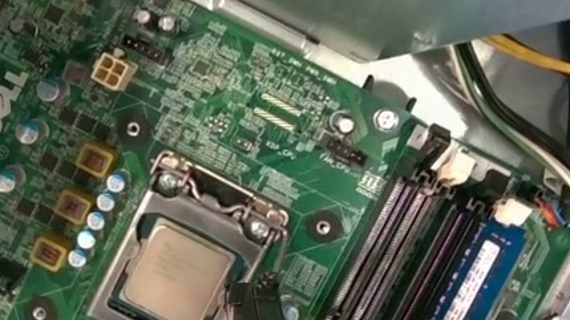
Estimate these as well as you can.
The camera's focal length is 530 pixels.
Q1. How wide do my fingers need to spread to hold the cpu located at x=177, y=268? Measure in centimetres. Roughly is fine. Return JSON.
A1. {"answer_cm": 3}

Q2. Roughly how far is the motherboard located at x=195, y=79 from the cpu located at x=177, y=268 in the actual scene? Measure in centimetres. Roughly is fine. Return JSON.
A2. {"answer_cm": 7}

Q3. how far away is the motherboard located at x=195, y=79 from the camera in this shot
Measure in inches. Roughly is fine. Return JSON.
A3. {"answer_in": 7}

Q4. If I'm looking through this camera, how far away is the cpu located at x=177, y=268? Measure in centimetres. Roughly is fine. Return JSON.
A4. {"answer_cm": 18}

